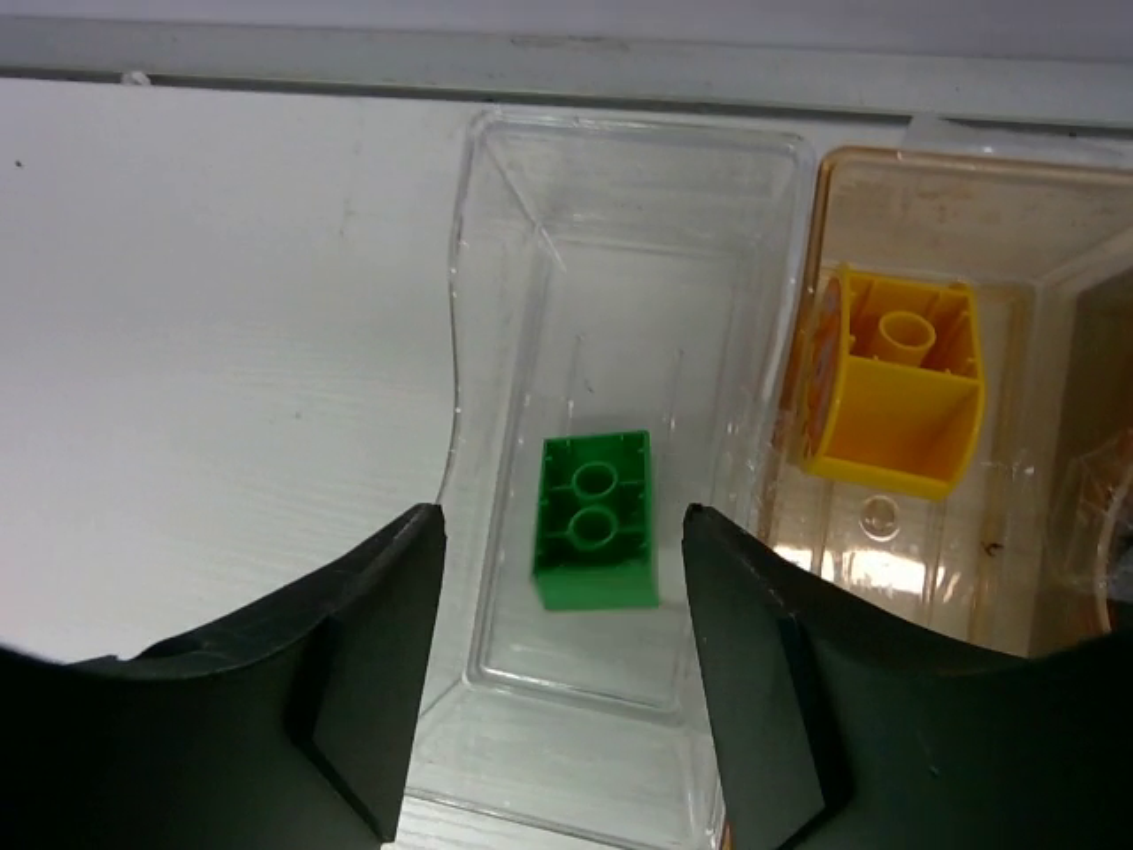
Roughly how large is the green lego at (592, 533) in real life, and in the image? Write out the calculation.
Real span ≈ 4.8 cm
Opposite edges: (586, 436), (597, 607)
Apparent span = √((597 − 586)² + (607 − 436)²) = 171 px
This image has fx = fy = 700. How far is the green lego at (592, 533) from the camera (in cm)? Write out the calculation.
Distance = focal length × real span / apparent span = 700 × 4.8 / 171 = 19.6 cm
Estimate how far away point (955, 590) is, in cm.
20.0
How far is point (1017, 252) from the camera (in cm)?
17.9
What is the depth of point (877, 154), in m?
0.150
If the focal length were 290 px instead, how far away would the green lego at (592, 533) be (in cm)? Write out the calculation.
Distance = focal length × real span / apparent span = 290 × 4.8 / 171 = 8.1 cm
